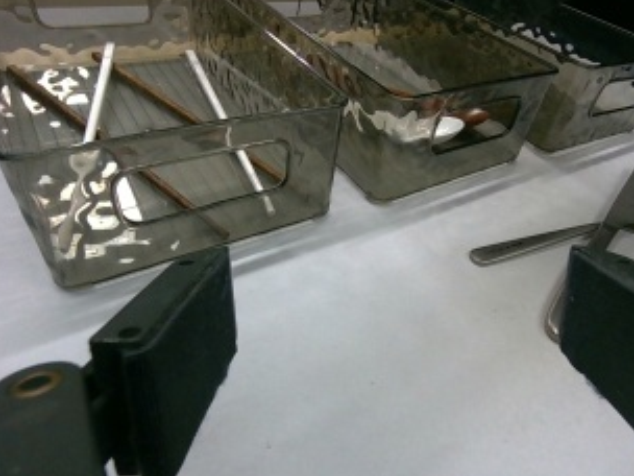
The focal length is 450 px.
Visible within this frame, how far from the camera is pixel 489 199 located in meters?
0.316

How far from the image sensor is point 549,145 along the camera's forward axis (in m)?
0.364

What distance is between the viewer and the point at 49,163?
0.597 feet

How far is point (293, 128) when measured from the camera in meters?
0.227

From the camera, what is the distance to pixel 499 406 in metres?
0.197

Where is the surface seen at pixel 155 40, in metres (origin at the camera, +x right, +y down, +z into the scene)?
(-0.141, -0.174, 0.416)

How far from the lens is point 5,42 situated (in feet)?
1.222

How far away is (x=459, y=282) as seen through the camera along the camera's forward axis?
25.2cm

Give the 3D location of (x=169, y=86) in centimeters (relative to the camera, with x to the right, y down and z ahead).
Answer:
(-12.0, -12.5, 38.8)

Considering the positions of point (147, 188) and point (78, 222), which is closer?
point (78, 222)

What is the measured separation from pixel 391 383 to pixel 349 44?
1.355 feet

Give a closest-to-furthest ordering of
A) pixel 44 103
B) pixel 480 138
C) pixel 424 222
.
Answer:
pixel 424 222
pixel 480 138
pixel 44 103

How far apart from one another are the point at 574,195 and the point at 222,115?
0.911 ft

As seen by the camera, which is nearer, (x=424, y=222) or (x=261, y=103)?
(x=424, y=222)

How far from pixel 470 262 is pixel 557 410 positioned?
9.6 centimetres

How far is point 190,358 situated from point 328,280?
169mm

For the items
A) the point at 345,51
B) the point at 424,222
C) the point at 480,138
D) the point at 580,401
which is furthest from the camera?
the point at 345,51

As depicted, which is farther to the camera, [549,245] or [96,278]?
[549,245]

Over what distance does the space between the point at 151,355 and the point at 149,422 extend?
10 mm

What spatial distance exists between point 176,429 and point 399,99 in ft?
0.697

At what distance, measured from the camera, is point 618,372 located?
76 millimetres

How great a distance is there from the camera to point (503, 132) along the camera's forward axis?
321 mm

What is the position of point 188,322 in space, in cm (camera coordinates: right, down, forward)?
(-2.1, 1.4, 7.9)
